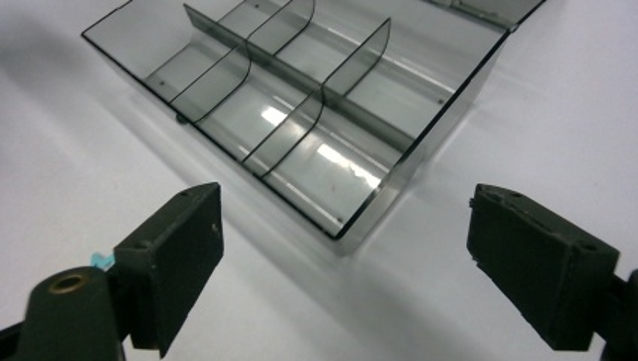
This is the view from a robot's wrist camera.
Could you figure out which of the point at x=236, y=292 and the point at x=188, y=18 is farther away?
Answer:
point at x=188, y=18
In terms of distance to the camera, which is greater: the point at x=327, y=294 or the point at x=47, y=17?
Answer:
point at x=47, y=17
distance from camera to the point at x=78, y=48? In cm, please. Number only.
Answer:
24.4
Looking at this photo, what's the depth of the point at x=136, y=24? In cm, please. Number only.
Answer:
19.3
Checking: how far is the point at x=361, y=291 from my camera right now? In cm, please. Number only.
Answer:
14.5
